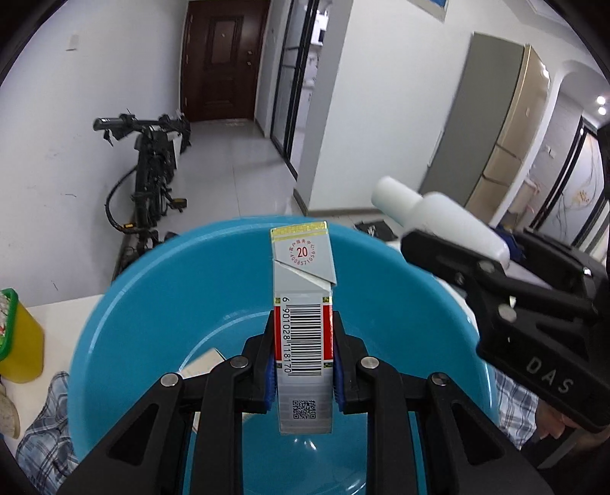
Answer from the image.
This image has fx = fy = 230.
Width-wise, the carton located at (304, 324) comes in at 2.1 centimetres.
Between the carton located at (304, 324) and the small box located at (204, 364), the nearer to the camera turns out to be the carton.
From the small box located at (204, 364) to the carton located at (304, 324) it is 17.6 centimetres.
